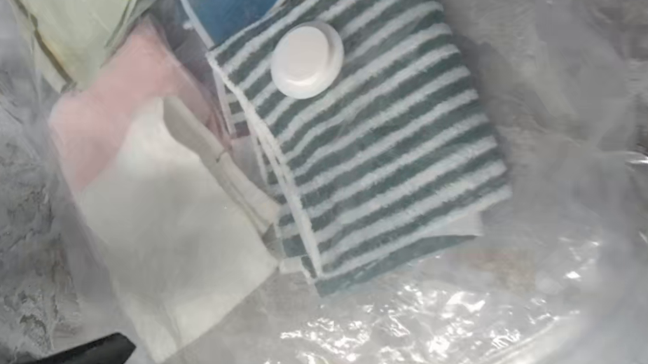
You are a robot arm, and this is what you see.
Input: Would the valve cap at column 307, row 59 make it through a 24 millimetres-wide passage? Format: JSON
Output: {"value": false}
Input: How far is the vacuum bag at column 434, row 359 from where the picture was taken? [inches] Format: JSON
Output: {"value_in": 13.5}
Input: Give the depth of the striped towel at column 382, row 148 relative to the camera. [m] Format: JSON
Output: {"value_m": 0.339}
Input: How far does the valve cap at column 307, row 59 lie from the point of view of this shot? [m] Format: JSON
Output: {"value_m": 0.342}
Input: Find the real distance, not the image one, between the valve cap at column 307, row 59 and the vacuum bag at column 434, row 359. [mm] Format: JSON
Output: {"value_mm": 224}
